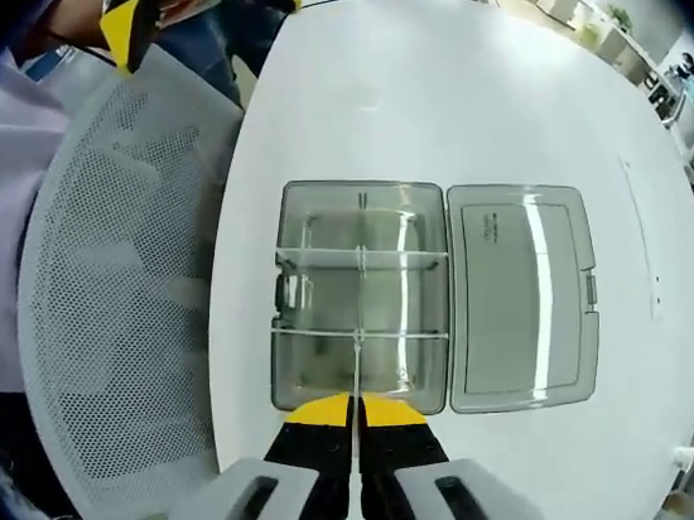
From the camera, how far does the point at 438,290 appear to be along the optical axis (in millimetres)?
183

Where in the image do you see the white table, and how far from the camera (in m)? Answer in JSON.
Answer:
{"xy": [427, 109], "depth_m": 0.256}

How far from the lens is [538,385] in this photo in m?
0.14

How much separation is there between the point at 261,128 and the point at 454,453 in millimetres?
380

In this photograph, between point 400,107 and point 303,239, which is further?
point 400,107

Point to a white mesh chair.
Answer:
[111,299]

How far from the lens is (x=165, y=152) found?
0.20 metres

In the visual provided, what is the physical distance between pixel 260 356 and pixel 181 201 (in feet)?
0.56

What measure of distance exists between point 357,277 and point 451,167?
0.470ft

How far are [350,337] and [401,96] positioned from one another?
26.6 centimetres

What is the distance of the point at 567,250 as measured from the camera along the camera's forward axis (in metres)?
0.15

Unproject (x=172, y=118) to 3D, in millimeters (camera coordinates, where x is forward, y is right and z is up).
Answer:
(199, -176, 148)

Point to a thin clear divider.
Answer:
[356, 364]

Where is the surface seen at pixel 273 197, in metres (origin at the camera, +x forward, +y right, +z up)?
(0.237, -0.069, 0.059)

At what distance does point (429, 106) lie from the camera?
0.844 ft

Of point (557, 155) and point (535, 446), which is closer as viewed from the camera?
point (535, 446)

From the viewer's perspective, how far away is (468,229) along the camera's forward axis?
18.3 centimetres

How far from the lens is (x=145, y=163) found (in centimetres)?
18.6

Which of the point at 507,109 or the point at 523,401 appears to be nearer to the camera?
the point at 523,401

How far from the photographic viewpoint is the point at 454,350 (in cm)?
15.6

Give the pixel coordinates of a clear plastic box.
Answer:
(358,301)
